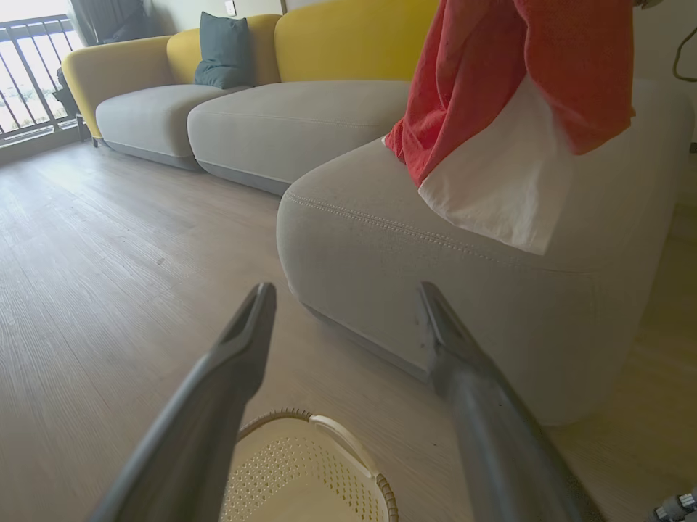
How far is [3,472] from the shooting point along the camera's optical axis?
618 mm

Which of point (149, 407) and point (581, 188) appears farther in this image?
point (149, 407)

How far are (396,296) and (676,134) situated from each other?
658 millimetres

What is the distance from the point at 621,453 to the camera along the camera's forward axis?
53.1cm

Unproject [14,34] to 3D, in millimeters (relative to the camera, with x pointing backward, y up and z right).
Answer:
(-2499, 1697, -2499)

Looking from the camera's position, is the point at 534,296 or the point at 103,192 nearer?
the point at 534,296

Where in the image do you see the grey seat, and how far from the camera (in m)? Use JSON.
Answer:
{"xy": [512, 324], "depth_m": 0.406}

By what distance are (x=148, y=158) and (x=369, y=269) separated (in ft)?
6.472

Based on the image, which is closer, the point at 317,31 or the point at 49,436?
the point at 49,436

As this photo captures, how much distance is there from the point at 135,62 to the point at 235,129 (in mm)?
1574

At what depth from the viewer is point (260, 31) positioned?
172.1cm

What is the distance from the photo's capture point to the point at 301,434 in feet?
1.597

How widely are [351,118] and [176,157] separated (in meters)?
1.144

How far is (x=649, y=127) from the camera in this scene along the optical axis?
24.36 inches

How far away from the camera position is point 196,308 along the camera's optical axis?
0.931 m

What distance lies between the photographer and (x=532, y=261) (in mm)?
388

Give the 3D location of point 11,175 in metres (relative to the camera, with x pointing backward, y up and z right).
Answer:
(-2.285, 0.563, -2.227)

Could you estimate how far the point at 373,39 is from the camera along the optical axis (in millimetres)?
1381
